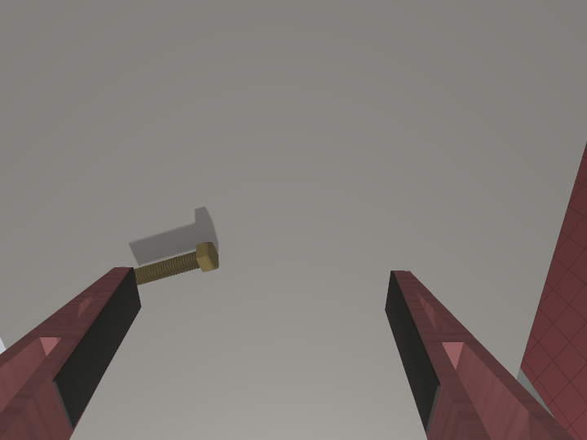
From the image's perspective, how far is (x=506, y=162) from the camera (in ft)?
0.641

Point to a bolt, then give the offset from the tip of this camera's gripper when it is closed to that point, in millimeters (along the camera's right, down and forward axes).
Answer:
(180, 264), offset (-54, 5, 103)

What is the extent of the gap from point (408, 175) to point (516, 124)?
2.23 inches

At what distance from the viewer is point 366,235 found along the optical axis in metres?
0.214

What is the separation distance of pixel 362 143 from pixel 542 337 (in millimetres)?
550

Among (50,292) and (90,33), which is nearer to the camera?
(90,33)

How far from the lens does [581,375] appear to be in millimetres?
495

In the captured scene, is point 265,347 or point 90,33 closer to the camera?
point 90,33

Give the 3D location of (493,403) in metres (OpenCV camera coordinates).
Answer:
(0.037, 0.034, 0.071)

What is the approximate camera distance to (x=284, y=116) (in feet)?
0.611

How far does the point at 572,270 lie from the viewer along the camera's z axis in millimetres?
555

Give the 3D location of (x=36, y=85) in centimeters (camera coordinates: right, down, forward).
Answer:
(-12.2, -6.4, 18.1)

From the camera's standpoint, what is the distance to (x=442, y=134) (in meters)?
0.189

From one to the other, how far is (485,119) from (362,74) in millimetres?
65

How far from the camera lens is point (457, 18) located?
16.8 cm

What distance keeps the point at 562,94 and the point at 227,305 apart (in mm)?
211

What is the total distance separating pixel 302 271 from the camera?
0.225 m

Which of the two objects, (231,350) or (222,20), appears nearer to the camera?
(222,20)
